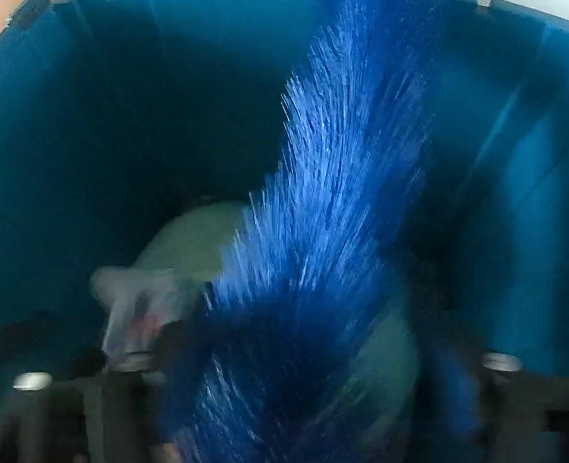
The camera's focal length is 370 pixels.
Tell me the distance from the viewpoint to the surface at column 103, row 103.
I'd estimate 250 mm.

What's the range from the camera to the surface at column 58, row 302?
The camera is 245 mm from the surface at column 58, row 302.

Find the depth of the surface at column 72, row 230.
That's 252 mm.

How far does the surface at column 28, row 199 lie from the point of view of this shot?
That's 208 mm.

